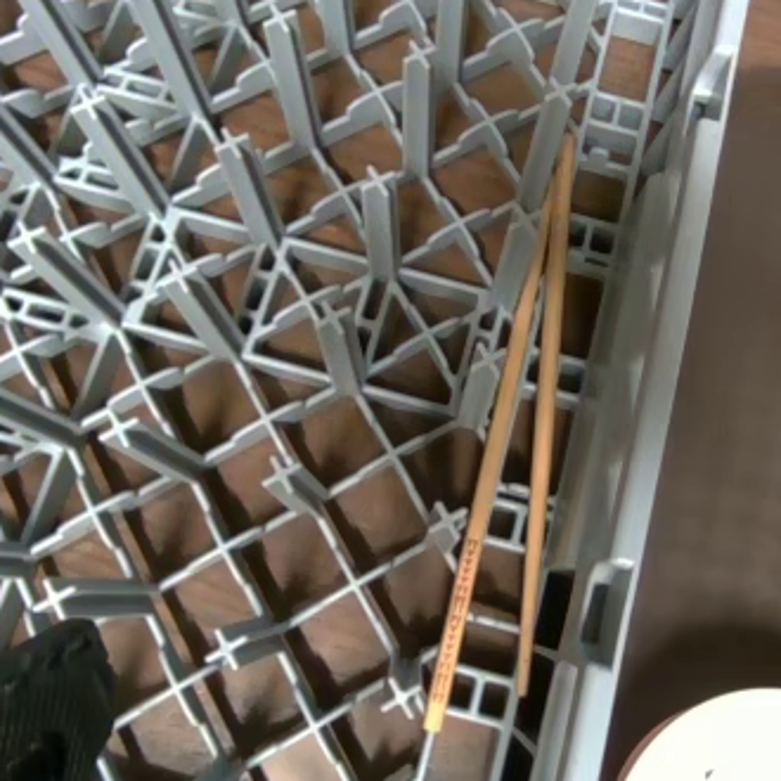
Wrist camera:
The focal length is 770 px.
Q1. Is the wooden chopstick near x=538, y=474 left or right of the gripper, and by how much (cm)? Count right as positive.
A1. 3.5

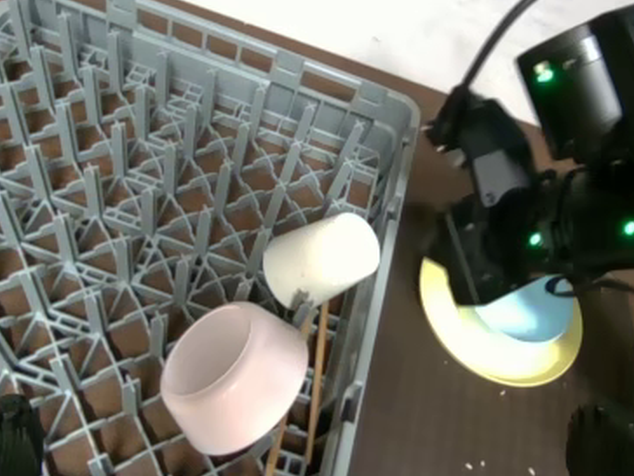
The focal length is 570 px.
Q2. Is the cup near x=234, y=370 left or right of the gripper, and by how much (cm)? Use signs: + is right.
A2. -4.4

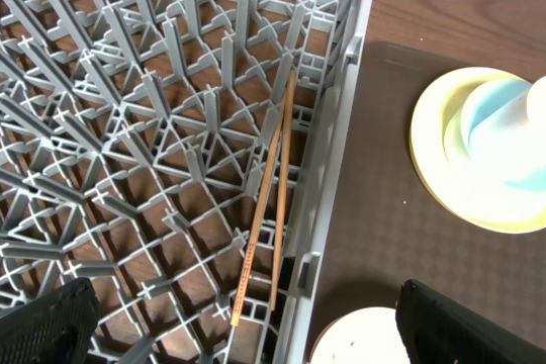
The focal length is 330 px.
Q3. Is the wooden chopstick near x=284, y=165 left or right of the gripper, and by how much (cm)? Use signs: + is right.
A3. 4.2

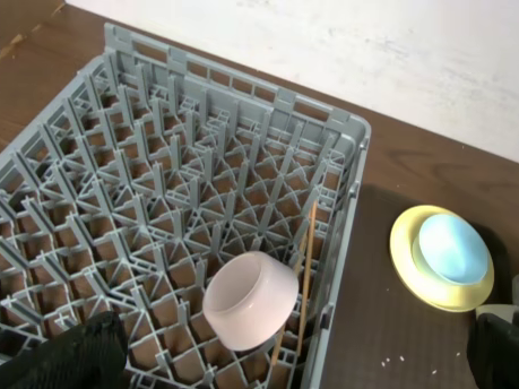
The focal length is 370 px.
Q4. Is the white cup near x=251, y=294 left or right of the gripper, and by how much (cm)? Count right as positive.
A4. -4.4

